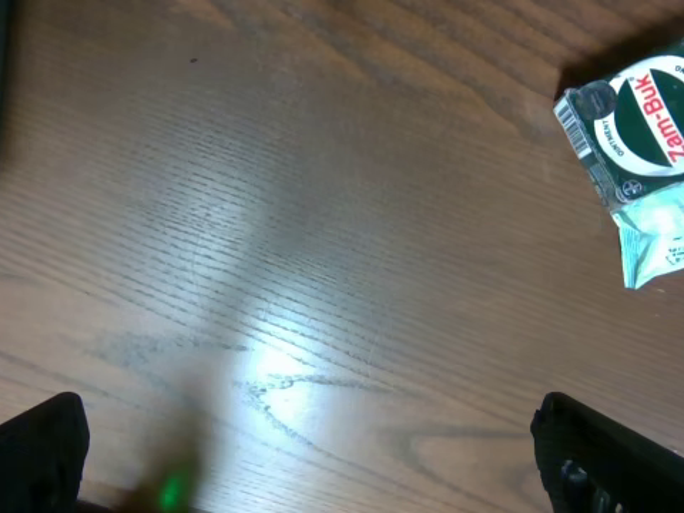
* **the surface at (436, 287) distance from viewpoint:** 297 mm
* **depth diff the surface at (282, 451) - the surface at (415, 137):** 84 mm
* **the surface at (446, 325) depth (from camera):** 308 mm
* **distance between the surface at (184, 251) and the surface at (282, 451):** 171 mm
